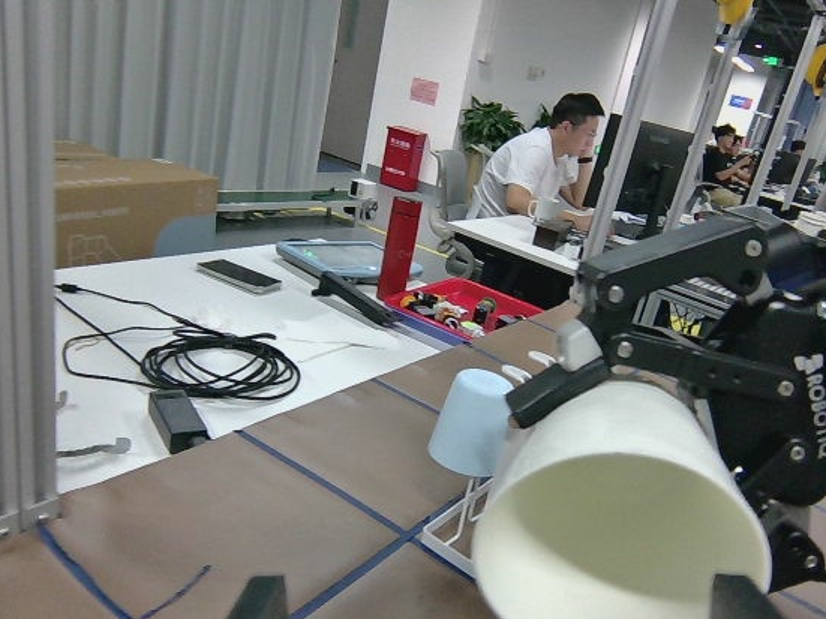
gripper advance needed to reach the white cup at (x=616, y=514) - 0.05 meters
